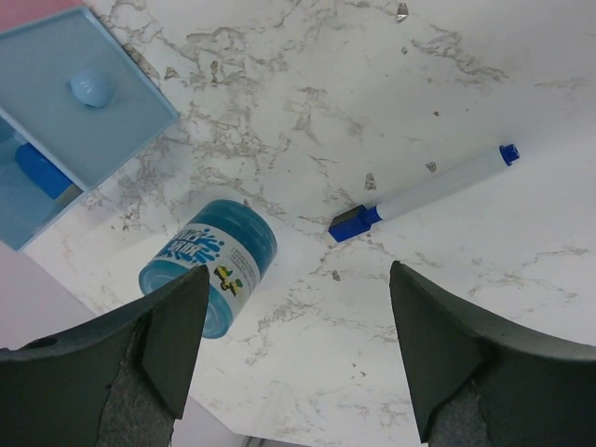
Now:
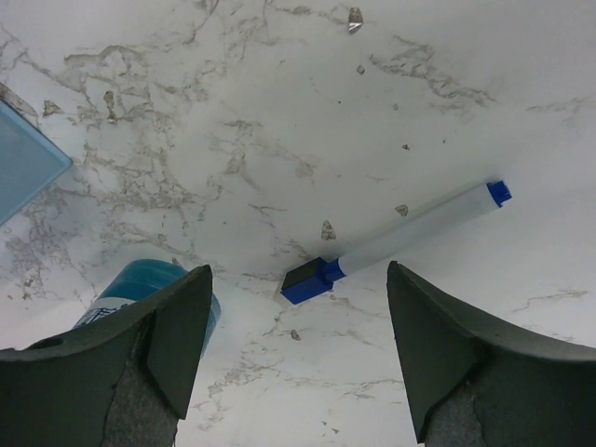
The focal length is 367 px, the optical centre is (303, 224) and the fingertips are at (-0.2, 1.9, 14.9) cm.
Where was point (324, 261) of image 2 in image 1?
[364, 208]
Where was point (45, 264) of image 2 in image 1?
[144, 201]
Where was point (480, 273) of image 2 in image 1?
[494, 226]
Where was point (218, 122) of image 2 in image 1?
[292, 88]
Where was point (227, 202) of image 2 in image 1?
[293, 153]
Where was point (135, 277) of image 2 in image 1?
[214, 211]
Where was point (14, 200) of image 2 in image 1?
[132, 146]
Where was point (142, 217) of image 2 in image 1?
[225, 163]
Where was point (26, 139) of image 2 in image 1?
[149, 96]
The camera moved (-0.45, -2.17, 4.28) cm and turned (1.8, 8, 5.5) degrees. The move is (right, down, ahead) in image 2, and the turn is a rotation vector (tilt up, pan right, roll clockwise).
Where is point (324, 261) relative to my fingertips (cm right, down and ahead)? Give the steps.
Match in image 1: (364, 208)
Lens distortion: small
Without the rotation = (364, 208) rotated by (-1.8, -8, -5.5) degrees = (311, 216)
Shift in y = 216 - 261 = -45 px
Pixels from centre = 216 - 224 = -8 px
Depth = (focal length * move down - pixels from centre * move ahead) / shift = (367 * (-2.17) - (-8) * 4.28) / (-45) = (-796.39 - (-34.24)) / (-45) = -762.15 / (-45) = 16.9 cm
Right of the camera = (x - centre x) * depth / focal length = (324 - 303) * 16.9 / 367 = 1.0 cm
Down from the camera = (y - centre y) * depth / focal length = (261 - 224) * 16.9 / 367 = 1.7 cm
Offset = (right, down, depth) - fingertips = (1.0, 1.7, 16.9) - (-0.2, 1.9, 14.9) = (1.2, -0.2, 2.0) cm
Between the fingers? maybe
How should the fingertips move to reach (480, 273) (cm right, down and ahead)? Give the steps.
Match in image 1: (494, 226)
Lens distortion: small
Without the rotation = (494, 226) rotated by (-1.8, -8, -5.5) degrees = (433, 222)
Shift in y = 222 - 273 = -51 px
Pixels from centre = 222 - 224 = -2 px
Depth = (focal length * move down - pixels from centre * move ahead) / shift = (367 * (-2.17) - (-2) * 4.28) / (-51) = (-796.39 - (-8.56)) / (-51) = -787.83 / (-51) = 15.4 cm
Right of the camera = (x - centre x) * depth / focal length = (480 - 303) * 15.4 / 367 = 7.4 cm
Down from the camera = (y - centre y) * depth / focal length = (273 - 224) * 15.4 / 367 = 2.1 cm
Offset = (right, down, depth) - fingertips = (7.4, 2.1, 15.4) - (-0.2, 1.9, 14.9) = (7.6, 0.2, 0.5) cm
Between the fingers? no
